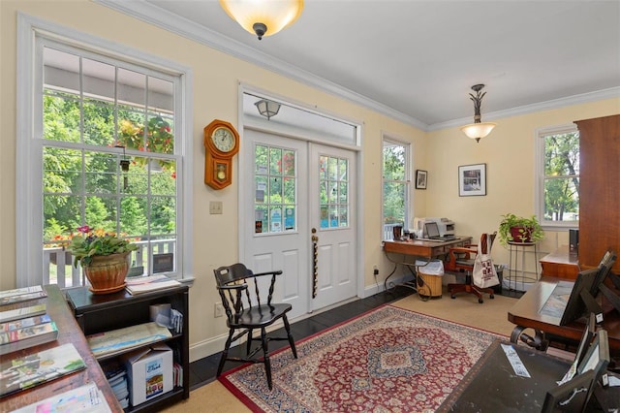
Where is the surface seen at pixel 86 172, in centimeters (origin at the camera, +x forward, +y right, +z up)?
(203, -150, 23)

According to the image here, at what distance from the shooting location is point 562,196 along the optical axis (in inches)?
160

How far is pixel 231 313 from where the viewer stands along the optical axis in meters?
2.16

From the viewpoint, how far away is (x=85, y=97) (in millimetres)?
2047

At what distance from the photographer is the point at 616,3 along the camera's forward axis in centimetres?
212

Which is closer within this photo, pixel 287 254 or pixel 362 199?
pixel 287 254

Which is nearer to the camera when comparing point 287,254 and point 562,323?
point 562,323

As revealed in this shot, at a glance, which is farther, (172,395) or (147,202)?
(147,202)

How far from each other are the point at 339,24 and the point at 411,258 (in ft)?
11.6

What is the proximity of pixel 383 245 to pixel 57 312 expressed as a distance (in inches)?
144

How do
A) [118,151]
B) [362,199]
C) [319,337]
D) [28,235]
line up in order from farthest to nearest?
1. [362,199]
2. [319,337]
3. [118,151]
4. [28,235]

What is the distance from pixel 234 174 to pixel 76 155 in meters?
1.12

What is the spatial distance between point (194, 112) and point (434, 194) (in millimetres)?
4235

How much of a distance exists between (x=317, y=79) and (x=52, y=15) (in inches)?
88.1

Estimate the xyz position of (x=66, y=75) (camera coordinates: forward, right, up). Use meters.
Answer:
(1.97, -1.59, 0.86)

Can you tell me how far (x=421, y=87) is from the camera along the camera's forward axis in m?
3.65

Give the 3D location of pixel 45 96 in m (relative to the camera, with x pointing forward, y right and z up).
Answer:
(1.89, -1.66, 0.69)

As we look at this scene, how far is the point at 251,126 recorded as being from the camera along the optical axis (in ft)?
9.28

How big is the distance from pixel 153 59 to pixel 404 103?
319 centimetres

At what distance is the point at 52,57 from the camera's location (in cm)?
192

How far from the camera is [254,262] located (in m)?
2.95

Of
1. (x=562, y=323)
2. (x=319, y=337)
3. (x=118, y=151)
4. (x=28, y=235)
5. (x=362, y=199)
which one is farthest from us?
(x=362, y=199)

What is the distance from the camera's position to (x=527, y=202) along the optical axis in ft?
14.0
